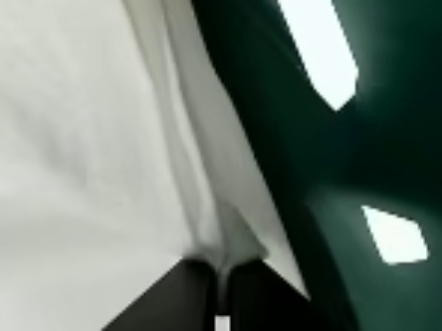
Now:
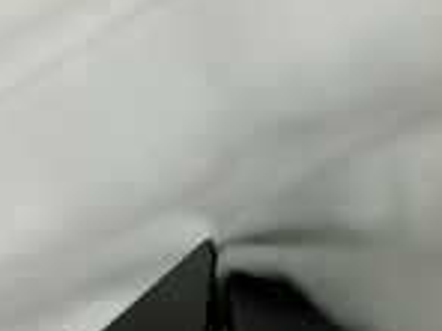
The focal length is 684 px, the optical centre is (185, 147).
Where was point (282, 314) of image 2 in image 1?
on the gripper
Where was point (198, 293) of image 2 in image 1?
on the gripper
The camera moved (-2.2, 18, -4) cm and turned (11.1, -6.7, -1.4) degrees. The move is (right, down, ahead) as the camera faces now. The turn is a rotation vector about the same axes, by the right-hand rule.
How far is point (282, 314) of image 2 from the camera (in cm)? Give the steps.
Match in image 1: it moves with the camera, so can't triangulate
Depth ~ 12.0 cm
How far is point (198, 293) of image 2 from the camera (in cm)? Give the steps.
Match in image 1: it moves with the camera, so can't triangulate
Depth ~ 13.3 cm
